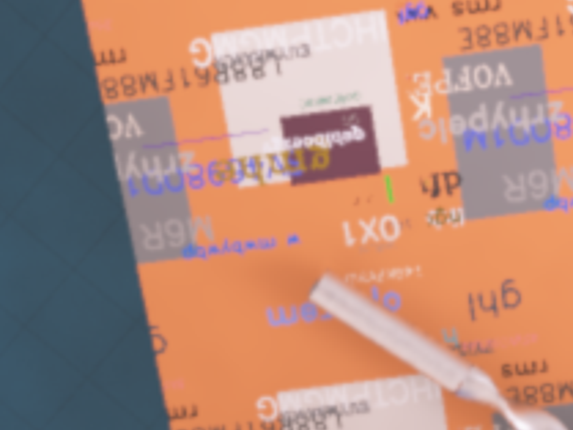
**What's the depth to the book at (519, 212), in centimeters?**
21.9

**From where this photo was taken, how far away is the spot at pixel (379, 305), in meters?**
0.223

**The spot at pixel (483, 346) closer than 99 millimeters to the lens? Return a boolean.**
False

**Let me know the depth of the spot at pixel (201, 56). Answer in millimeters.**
227

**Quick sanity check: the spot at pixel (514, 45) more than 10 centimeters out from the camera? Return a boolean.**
True

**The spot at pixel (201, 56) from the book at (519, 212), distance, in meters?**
0.079

